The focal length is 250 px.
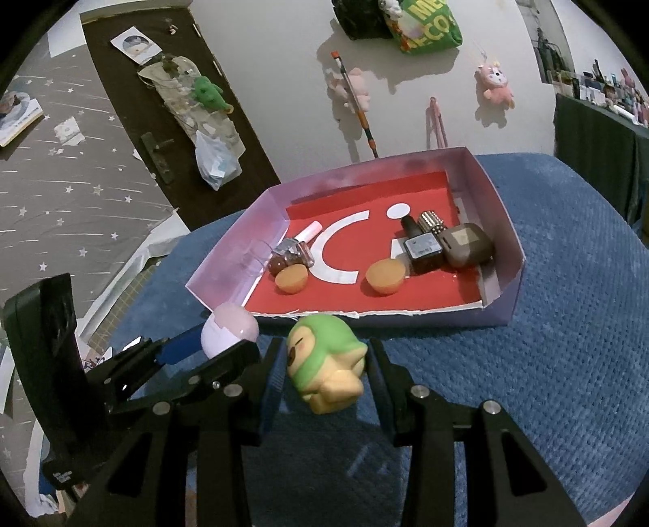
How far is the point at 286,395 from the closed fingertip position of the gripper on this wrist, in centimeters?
9.3

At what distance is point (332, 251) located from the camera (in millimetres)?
311

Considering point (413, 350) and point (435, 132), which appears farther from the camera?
point (435, 132)

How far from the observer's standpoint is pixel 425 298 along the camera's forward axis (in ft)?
0.671

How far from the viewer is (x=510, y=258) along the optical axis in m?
0.142

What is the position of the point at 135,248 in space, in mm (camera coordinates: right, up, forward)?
(-655, 115, 670)

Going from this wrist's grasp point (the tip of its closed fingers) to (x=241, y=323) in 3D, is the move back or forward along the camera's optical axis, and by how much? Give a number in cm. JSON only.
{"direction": "forward", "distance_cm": 3.0}

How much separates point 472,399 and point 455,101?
1383 millimetres

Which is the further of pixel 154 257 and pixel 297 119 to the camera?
pixel 297 119

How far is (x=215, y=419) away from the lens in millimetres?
62

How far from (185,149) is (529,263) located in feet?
4.084

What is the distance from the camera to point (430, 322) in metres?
0.168

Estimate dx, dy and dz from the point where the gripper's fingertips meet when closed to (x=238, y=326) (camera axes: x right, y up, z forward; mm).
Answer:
(-59, 7, 29)

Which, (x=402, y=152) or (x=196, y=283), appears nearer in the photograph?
(x=196, y=283)

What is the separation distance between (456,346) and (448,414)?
0.390ft

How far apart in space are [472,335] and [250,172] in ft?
4.736

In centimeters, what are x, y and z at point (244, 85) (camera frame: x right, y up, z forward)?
(-48.3, 117.1, 108.5)

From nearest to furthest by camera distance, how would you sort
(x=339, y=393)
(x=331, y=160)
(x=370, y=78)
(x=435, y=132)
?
(x=339, y=393), (x=370, y=78), (x=435, y=132), (x=331, y=160)

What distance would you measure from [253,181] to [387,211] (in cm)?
122.8

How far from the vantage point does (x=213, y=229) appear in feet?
1.910

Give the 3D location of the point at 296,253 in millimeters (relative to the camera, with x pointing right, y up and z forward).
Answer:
(-34, 33, 290)

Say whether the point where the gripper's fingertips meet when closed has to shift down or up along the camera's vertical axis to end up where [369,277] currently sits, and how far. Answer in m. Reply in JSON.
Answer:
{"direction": "up", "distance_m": 0.041}

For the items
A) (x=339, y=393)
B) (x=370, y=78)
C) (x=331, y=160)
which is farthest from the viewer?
(x=331, y=160)

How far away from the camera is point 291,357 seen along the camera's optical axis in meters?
0.111

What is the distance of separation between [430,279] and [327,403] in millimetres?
161

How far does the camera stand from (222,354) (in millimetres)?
135

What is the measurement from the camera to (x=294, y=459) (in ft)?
0.489
